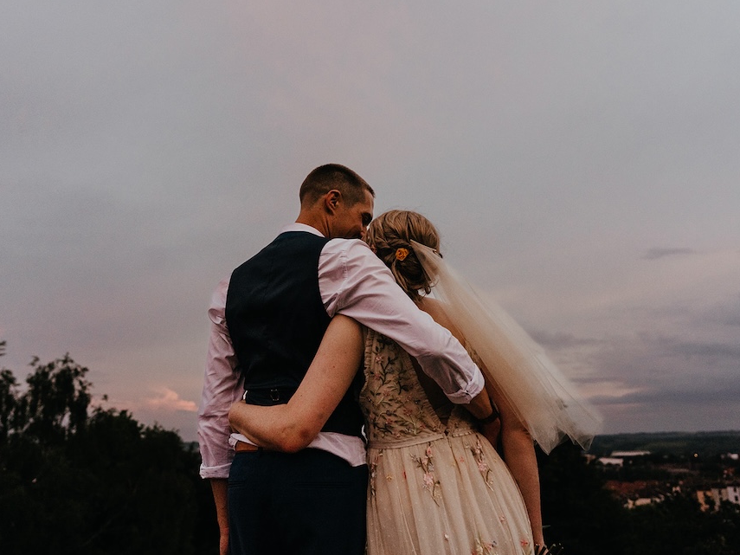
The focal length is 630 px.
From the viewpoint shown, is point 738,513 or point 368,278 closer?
point 368,278

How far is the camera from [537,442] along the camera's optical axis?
2.55 metres

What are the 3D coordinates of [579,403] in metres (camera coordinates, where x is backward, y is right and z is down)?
(-2.61, 0.86, 0.52)

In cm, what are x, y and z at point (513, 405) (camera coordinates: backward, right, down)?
(-247, 56, 50)

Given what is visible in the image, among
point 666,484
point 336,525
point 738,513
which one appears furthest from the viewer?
point 666,484

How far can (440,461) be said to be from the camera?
7.35 ft

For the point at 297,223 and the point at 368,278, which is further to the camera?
the point at 297,223

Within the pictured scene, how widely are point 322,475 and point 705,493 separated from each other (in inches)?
2228

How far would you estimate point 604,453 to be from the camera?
5914 centimetres

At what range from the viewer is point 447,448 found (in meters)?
2.27

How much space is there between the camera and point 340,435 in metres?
2.22

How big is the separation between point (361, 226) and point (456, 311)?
26.4 inches

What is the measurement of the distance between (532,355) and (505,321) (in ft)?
0.57

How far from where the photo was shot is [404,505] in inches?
85.7

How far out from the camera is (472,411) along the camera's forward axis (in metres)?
2.31

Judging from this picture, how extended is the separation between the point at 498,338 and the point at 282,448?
968mm

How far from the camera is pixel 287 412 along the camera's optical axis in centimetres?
205

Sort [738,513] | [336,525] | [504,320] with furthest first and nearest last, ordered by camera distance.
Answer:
[738,513] > [504,320] > [336,525]

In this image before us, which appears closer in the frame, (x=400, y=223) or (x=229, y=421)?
(x=229, y=421)

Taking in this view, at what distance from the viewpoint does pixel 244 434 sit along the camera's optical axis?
220 cm

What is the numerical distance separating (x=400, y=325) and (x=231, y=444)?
83 centimetres

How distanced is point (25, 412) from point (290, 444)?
46030 mm

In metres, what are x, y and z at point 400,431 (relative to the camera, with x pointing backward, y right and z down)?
(-2.28, 0.11, 0.55)
